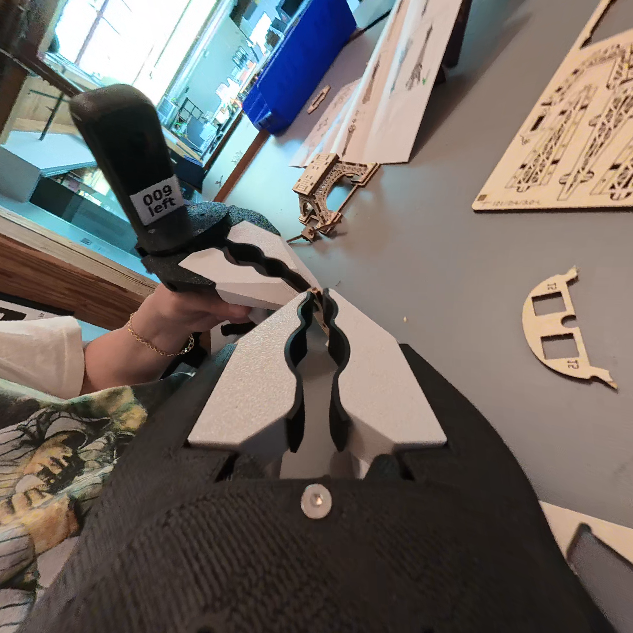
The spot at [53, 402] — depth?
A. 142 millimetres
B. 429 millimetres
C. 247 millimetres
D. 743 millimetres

C. 247 millimetres

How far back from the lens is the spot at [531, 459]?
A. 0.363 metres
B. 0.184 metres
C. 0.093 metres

C. 0.093 metres

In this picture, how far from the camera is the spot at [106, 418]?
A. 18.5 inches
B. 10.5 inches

B. 10.5 inches

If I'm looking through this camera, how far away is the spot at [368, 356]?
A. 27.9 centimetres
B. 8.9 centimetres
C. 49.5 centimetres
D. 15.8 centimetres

B. 8.9 centimetres

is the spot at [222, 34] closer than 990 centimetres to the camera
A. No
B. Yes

B. Yes

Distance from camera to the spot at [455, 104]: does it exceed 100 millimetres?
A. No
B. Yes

B. Yes

